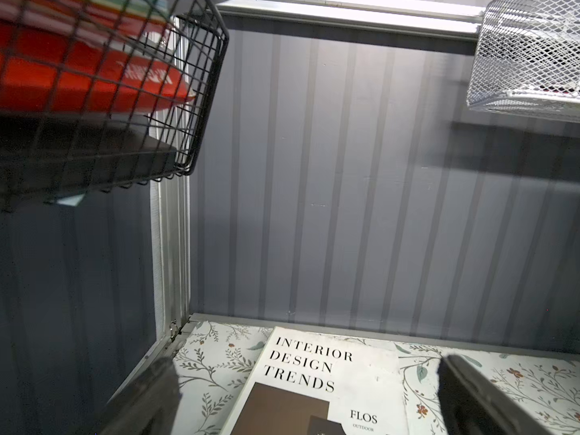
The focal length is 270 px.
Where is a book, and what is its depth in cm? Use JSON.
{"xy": [320, 396], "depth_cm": 28.4}
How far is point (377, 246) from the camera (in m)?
0.458
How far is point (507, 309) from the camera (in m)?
0.475
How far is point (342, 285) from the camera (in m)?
0.477
